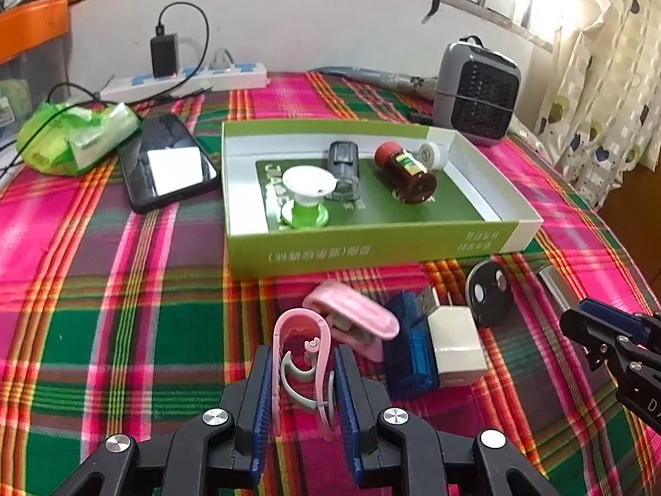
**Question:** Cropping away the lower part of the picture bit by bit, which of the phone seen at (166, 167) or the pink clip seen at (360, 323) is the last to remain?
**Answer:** The phone.

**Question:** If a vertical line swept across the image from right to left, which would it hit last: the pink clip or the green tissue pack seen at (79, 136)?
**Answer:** The green tissue pack.

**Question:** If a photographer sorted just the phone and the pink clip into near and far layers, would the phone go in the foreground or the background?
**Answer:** The background.

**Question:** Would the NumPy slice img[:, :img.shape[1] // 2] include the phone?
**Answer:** Yes.

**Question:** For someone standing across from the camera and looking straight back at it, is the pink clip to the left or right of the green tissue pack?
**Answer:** Left.

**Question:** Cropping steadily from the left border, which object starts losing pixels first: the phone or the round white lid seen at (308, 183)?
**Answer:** The phone.

